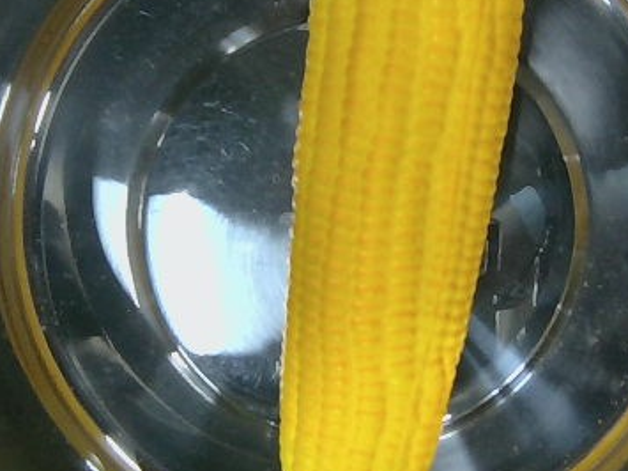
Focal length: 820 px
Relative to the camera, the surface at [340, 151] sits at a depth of 0.186 m.
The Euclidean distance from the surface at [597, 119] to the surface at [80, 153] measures 0.147 m.
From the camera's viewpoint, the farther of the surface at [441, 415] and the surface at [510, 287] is the surface at [510, 287].
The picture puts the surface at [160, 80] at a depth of 0.236 m.
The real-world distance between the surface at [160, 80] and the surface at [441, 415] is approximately 0.121 m.
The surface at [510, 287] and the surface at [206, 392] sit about 0.098 m from each other.
